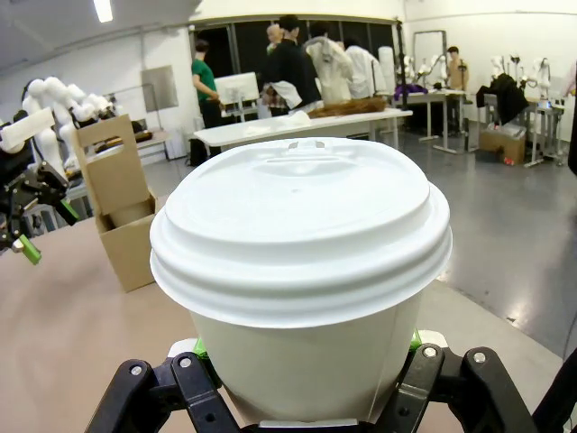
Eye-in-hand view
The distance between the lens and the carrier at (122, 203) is 45.9 centimeters.
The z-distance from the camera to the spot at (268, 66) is 262.9 centimeters.
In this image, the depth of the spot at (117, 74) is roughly 520.5 centimeters.
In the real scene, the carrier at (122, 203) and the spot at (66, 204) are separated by 9.0 centimeters, point to point.
